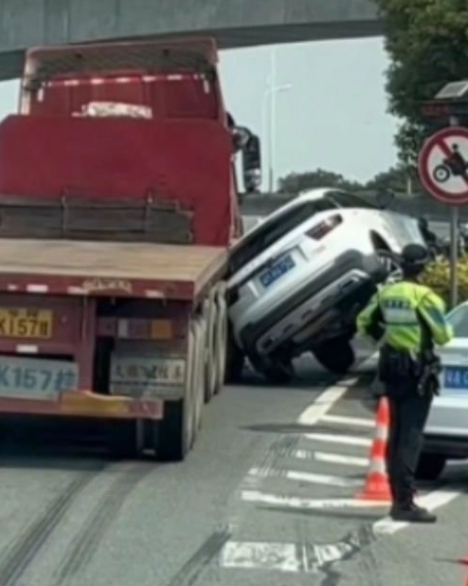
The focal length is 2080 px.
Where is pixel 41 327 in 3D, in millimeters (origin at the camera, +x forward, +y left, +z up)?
(15056, 1396, -250)

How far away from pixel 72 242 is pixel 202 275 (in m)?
3.47

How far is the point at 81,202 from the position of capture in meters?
19.4

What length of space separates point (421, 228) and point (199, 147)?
7.74 m

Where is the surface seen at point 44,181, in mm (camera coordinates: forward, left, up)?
(19588, 1796, 1051)

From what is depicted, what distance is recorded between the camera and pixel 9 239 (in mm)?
19441

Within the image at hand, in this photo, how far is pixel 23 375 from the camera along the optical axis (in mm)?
15081

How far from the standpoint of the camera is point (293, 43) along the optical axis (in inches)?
1731

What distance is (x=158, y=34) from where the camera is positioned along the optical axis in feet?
141

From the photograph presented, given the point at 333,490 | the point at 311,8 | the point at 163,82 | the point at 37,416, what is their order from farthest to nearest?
1. the point at 311,8
2. the point at 163,82
3. the point at 37,416
4. the point at 333,490

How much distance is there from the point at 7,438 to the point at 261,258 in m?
6.28

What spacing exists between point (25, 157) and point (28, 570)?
937 centimetres

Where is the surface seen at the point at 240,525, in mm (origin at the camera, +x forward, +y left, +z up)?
(12409, -36, -1376)

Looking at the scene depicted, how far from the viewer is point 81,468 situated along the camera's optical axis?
1512 cm

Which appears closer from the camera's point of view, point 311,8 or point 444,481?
point 444,481

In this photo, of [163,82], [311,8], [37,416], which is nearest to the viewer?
[37,416]

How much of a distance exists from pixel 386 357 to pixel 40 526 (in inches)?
96.6

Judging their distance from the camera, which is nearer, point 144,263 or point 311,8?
point 144,263

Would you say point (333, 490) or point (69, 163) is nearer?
point (333, 490)

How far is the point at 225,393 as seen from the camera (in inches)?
880

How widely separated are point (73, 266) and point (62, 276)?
0.52 metres

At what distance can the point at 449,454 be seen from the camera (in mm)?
14616

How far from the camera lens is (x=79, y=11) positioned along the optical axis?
44439 millimetres
